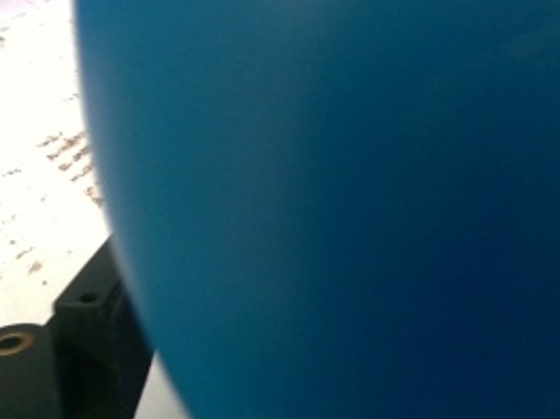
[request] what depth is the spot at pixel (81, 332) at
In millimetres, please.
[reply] About 75 mm from the camera.
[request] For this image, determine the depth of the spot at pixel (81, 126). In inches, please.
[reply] The spot at pixel (81, 126) sits about 9.9 in away.
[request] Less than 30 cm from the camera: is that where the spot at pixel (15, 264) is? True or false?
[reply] true
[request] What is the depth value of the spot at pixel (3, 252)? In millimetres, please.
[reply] 197 mm from the camera.
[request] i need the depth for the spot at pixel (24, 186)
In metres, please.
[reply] 0.222 m, roughly.
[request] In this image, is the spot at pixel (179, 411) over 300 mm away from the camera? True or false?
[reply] false
